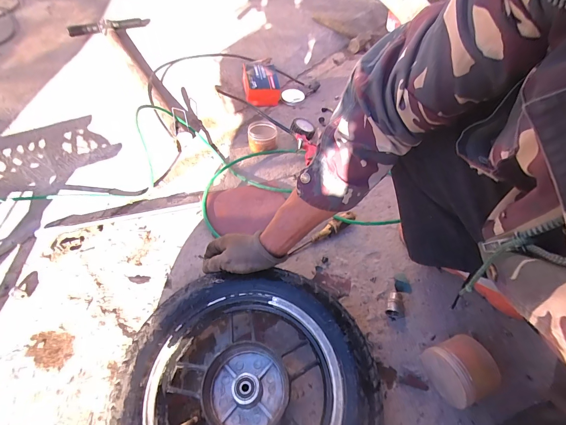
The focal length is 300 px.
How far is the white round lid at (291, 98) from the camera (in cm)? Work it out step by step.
Opposite edges: (280, 97), (305, 97)
Physical size: about 8.9 cm
Size in the image = 305 - 280 = 25 px
Distance = focal length * physical size / size in the image = 300 * 8.9 / 25 = 106.8 cm
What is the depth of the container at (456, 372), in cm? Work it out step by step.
Opposite edges: (441, 342), (477, 401)
Physical size: about 10.6 cm
Size in the image = sqrt((477 - 441)^2 + (401 - 342)^2) = 69 px
Distance = focal length * physical size / size in the image = 300 * 10.6 / 69 = 46.1 cm
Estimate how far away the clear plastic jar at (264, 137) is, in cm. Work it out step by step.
Opposite edges: (261, 120), (261, 151)
Physical size: about 9.2 cm
Size in the image = 151 - 120 = 31 px
Distance = focal length * physical size / size in the image = 300 * 9.2 / 31 = 89.0 cm
